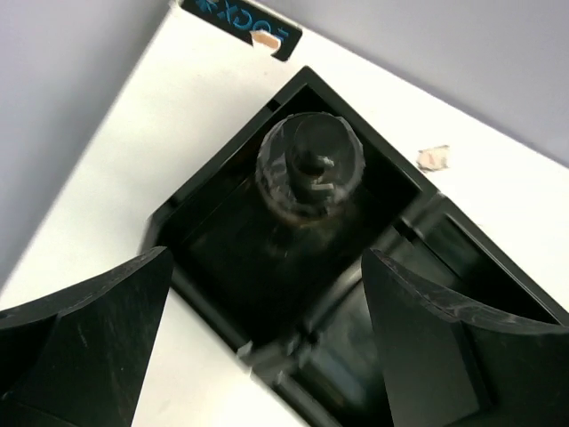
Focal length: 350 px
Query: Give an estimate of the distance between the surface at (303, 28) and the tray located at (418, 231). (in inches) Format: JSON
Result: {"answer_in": 8.6}
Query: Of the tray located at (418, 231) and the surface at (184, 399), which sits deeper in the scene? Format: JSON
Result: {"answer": "surface at (184, 399)"}
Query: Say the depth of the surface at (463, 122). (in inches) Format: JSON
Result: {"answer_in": 12.4}
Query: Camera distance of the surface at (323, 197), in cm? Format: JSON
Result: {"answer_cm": 19.4}
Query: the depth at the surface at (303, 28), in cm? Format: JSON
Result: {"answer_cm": 32.1}
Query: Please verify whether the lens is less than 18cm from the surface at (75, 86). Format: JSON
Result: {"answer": false}
